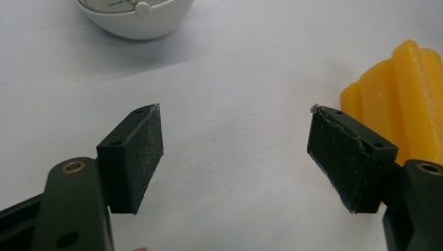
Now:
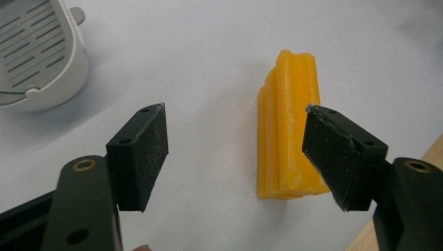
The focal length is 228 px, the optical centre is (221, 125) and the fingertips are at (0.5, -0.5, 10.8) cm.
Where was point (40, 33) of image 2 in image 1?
out of view
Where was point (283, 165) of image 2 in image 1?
[420, 151]
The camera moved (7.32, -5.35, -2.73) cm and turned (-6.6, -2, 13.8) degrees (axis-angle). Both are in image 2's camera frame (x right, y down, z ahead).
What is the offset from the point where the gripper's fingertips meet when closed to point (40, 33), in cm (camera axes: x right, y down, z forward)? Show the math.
Match in image 1: out of view, so can't triangulate
Estimated depth ~ 19.5 cm
Right of the camera ~ -15.7 cm
Down from the camera ~ -7.9 cm
From the fingertips = (right, down, depth) - fingertips = (-15.7, -7.9, 19.5) - (0.5, -0.5, 10.8) = (-16.2, -7.4, 8.7) cm
If I closed now, would that point be between the fingertips? no
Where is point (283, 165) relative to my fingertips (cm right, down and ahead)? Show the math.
Match in image 1: (420, 151)
Lens distortion: small
With the camera's turn undone = (420, 151) rotated by (6.6, 2, -13.8) degrees = (433, 74)
Disparity in x = 433 - 283 = 150 px
Pixels from centre = 433 - 221 = 212 px
Depth = (focal length * move right - pixels from centre * move ahead) / disparity = (228 * 7.32 - 212 * (-2.73)) / 150 = (1668.96 - (-578.76)) / 150 = 2247.72 / 150 = 15.0 cm
Right of the camera = (x - centre x) * depth / focal length = (283 - 221) * 15.0 / 228 = 4.1 cm
Down from the camera = (y - centre y) * depth / focal length = (165 - 125) * 15.0 / 228 = 2.6 cm
From the fingertips = (right, down, depth) - fingertips = (4.1, 2.6, 15.0) - (0.5, -0.5, 10.8) = (3.6, 3.1, 4.2) cm
If I closed now, would that point be between the fingertips? no
